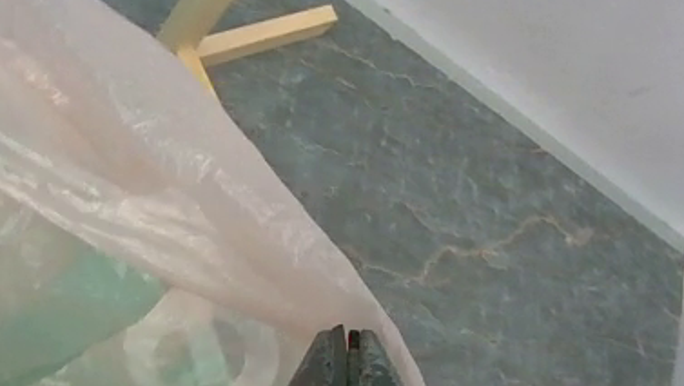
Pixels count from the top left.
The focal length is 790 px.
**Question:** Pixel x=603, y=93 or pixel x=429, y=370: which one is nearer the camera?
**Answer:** pixel x=429, y=370

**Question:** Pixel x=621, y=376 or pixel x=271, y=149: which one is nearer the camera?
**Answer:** pixel x=271, y=149

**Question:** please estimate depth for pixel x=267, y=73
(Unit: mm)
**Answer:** 548 mm

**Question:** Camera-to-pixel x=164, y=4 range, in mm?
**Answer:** 522 mm

